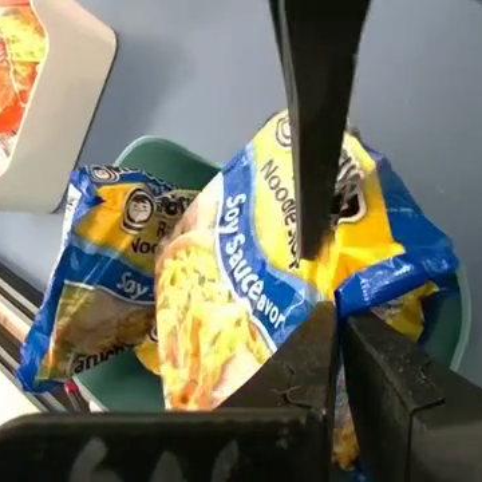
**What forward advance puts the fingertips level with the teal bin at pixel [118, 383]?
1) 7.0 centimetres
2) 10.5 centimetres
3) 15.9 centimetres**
2

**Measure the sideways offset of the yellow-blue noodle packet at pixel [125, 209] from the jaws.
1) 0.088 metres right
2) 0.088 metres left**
2

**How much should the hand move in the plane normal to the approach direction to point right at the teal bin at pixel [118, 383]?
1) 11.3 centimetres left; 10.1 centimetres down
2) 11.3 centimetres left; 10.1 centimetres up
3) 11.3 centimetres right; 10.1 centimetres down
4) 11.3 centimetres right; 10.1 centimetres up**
1

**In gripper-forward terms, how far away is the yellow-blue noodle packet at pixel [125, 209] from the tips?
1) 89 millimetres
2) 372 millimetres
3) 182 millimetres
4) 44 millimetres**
1

